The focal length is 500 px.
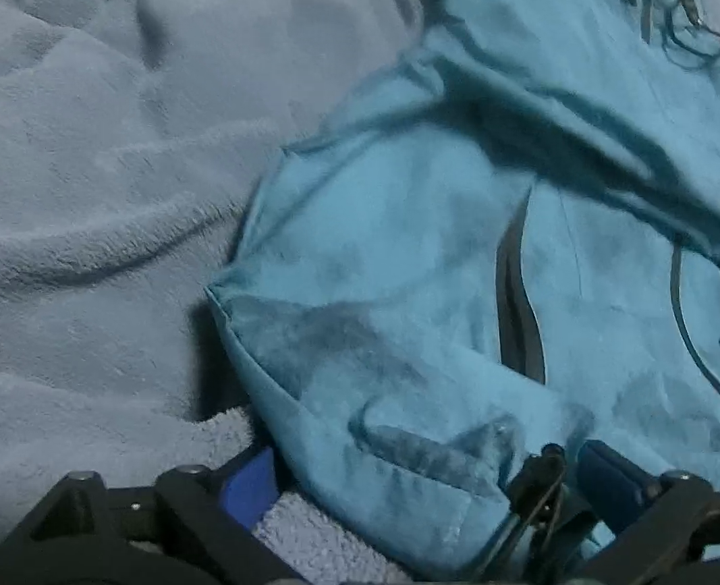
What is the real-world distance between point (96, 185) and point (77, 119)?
0.158 feet

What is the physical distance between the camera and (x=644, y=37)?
1.649ft

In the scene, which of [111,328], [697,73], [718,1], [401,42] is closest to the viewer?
[111,328]

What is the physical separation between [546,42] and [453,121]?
0.329 feet

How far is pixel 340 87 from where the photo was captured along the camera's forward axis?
0.305 metres

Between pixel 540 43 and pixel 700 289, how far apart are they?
0.271 m

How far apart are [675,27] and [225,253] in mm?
630

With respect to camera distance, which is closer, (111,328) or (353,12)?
(111,328)

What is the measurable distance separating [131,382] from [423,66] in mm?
252

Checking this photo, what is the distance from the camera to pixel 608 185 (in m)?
0.368

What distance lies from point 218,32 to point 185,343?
185 millimetres

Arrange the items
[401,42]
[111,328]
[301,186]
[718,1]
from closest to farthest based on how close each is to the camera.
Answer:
[111,328]
[301,186]
[401,42]
[718,1]

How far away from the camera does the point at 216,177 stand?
0.251m

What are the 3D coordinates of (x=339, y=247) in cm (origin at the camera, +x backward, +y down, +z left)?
(-26.1, -2.3, 1.1)

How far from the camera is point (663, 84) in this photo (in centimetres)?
48.4

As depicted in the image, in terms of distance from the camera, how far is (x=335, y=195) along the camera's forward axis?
10.80 inches

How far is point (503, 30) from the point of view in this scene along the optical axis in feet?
1.058

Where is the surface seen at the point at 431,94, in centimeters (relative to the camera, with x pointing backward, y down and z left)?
(-31.4, -13.2, -4.4)

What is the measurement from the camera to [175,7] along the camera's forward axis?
26.5 cm

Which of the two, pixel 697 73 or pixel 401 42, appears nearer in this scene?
pixel 401 42

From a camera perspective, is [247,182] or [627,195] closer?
[247,182]

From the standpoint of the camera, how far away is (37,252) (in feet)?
0.614

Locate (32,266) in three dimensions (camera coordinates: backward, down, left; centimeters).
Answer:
(-18.6, -1.4, 14.5)
